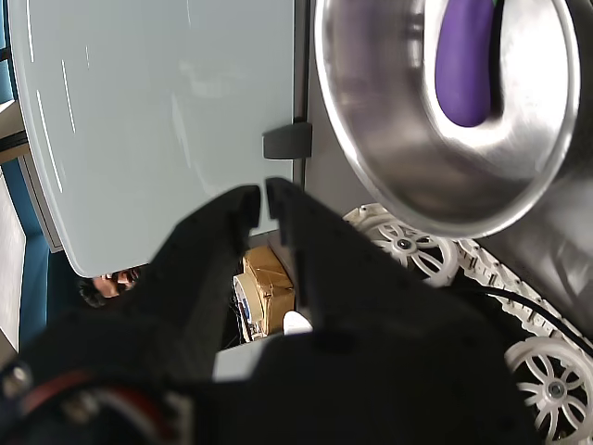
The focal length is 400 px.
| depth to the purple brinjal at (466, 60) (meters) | 0.240 |
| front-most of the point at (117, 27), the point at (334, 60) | point at (334, 60) |
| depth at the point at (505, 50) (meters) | 0.231 |
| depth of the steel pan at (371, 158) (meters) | 0.286 |
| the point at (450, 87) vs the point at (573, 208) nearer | point at (573, 208) |
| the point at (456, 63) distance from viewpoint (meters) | 0.245 |
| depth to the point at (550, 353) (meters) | 0.225 |
